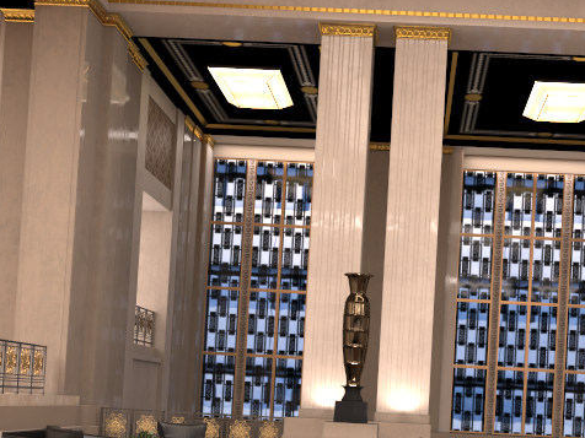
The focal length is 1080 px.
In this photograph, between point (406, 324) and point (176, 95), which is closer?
point (406, 324)

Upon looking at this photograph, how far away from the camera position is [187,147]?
21040 mm

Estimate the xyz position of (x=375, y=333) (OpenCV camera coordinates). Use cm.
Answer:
(163, 224, 2115)

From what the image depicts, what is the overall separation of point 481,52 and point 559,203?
6.81 metres

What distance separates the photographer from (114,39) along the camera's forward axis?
614 inches

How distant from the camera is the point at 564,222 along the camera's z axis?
21736mm

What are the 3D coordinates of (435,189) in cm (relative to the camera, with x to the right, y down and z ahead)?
(194, -40, 1473)

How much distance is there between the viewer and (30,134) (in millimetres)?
14731

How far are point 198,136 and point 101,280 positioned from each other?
7.20 m

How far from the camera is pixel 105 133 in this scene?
1536 cm

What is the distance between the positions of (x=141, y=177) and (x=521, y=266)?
8191 millimetres

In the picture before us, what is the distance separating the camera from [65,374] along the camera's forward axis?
558 inches

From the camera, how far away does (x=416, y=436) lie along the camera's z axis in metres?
13.9

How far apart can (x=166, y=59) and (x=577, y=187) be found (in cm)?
885

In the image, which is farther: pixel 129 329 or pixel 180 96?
pixel 180 96

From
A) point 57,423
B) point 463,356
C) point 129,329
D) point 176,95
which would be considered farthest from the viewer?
point 463,356

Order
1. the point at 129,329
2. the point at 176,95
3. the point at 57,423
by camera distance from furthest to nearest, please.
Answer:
the point at 176,95, the point at 129,329, the point at 57,423

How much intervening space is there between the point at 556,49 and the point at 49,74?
6943mm

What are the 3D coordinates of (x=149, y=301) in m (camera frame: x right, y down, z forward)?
(-2.57, 1.50, 19.78)

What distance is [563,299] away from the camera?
21478 mm

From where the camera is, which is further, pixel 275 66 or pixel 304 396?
pixel 275 66

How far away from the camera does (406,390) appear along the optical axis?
14.3 meters

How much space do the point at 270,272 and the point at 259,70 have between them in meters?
5.50
